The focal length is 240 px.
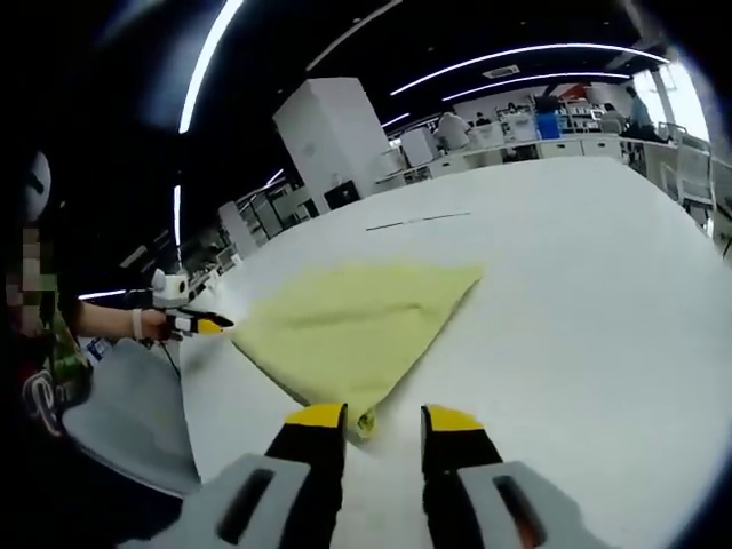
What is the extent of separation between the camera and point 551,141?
1.33 m

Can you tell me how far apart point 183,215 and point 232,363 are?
6227 millimetres

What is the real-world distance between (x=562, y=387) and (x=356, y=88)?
3.93 m

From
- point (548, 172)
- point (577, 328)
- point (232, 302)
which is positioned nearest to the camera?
point (577, 328)

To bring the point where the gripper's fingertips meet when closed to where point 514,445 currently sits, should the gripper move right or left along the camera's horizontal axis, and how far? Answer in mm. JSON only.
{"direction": "right", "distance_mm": 61}

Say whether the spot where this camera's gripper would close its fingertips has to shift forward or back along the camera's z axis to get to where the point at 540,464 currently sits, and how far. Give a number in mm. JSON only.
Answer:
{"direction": "back", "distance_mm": 49}

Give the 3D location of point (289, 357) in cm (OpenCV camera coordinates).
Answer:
(-10.1, 7.4, 24.9)

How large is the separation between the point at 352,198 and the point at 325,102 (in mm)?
1382

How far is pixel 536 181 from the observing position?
45.5 centimetres

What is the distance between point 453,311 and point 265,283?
0.56 meters

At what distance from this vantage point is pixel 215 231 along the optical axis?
15.889 feet

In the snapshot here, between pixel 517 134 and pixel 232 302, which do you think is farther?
pixel 517 134

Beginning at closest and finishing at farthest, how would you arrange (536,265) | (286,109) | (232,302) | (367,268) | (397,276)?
(536,265) < (397,276) < (367,268) < (232,302) < (286,109)

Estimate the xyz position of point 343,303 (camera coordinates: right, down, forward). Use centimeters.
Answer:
(-4.6, 1.6, 29.8)

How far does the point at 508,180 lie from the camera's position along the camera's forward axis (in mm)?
547

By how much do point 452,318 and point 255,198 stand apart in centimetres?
643.2

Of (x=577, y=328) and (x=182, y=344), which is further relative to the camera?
(x=182, y=344)

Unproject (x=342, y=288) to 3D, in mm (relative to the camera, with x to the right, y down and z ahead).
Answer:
(-54, -3, 345)

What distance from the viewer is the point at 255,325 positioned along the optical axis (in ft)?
1.20

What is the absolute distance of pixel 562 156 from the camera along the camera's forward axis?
4.400 ft

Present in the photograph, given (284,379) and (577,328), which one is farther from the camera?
(284,379)

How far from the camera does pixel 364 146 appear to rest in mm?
2762

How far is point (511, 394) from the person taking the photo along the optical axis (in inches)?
4.89

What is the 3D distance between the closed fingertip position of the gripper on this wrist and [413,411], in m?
0.03

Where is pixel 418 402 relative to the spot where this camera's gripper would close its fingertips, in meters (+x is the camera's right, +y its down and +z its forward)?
(0.014, 0.020, 0.023)

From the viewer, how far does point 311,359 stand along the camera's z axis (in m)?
0.23

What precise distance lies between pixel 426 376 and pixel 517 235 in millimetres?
237
